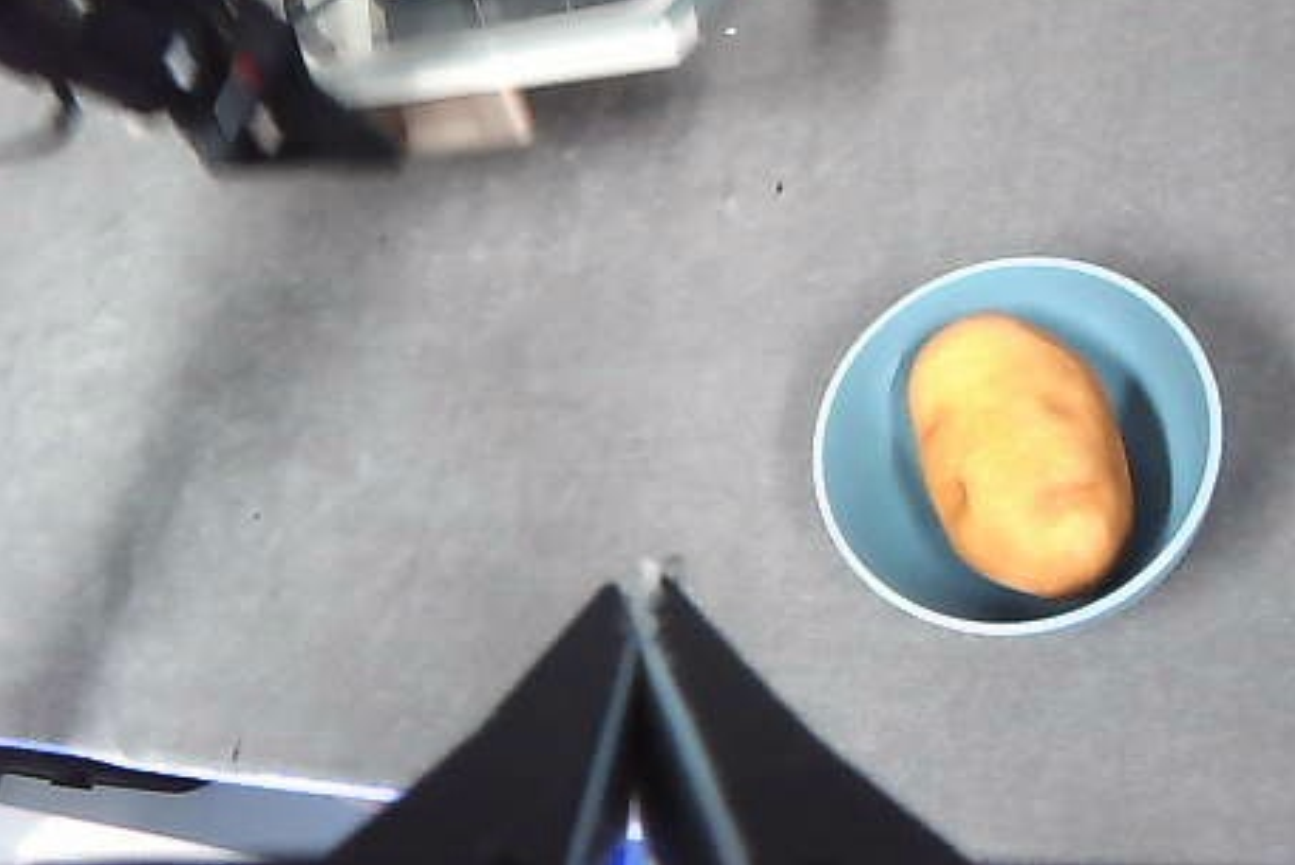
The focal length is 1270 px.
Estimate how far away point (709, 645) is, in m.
0.113
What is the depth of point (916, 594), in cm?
38.7
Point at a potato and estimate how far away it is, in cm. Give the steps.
Pixel: (1027, 469)
Edge pixels: (992, 312), (1052, 598)
Apparent size = √((1052 - 992)² + (598 - 312)²) = 292 px
Physical size ≈ 8.9 cm
Distance = focal length · physical size / apparent size = 1270 · 8.9 / 292 = 38.7 cm
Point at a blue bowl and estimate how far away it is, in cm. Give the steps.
Pixel: (1151, 367)
Edge pixels: (814, 446), (1219, 446)
Apparent size = 1219 - 814 = 405 px
Physical size ≈ 12.0 cm
Distance = focal length · physical size / apparent size = 1270 · 12.0 / 405 = 37.6 cm
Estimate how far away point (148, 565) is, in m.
0.623
